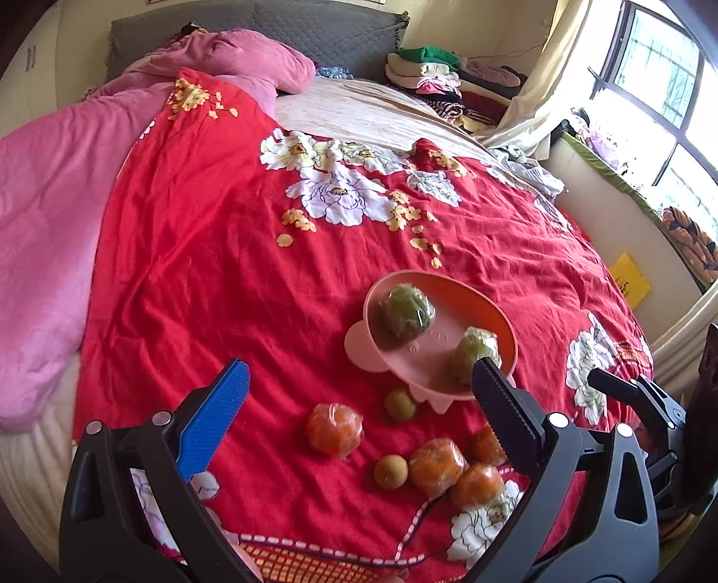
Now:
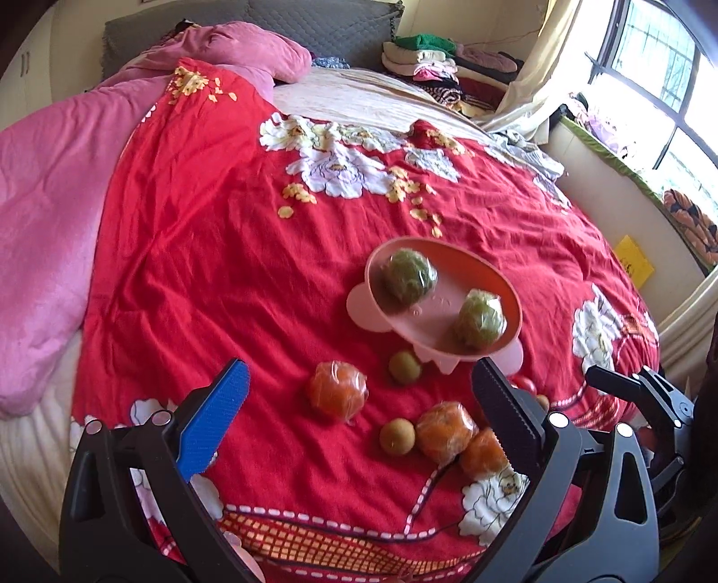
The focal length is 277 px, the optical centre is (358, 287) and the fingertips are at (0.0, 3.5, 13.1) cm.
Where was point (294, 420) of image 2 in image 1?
[292, 457]
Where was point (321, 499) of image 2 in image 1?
[317, 528]
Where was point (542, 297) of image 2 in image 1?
[538, 329]
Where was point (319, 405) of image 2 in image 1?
[317, 445]
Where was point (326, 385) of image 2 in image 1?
[323, 428]
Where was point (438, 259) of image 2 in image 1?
[437, 294]
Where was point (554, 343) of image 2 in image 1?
[548, 377]
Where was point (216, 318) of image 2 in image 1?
[214, 350]
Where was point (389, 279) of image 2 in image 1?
[387, 316]
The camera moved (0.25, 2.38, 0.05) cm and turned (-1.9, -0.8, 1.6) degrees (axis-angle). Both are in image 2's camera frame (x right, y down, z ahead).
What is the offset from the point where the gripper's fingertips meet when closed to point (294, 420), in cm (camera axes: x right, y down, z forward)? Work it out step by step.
Match in image 1: (292, 457)
Lens distortion: too large to triangulate
Depth by eye: about 15.9 cm
Right of the camera: about -4.1 cm
Down from the camera: about 8.6 cm
From the fingertips = (right, down, depth) - fingertips = (-4.1, 8.6, 15.9) - (0.0, 3.5, 13.1) = (-4.1, 5.1, 2.8) cm
Between the fingers? no
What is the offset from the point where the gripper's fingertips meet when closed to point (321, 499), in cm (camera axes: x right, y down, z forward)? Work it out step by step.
Match in image 1: (317, 528)
Lens distortion: too large to triangulate
Depth by eye: about 13.1 cm
Right of the camera: about -2.3 cm
Down from the camera: about 13.0 cm
From the fingertips = (right, down, depth) - fingertips = (-2.3, 13.0, 13.1) - (0.0, 3.5, 13.1) = (-2.3, 9.5, 0.0) cm
Between the fingers? no
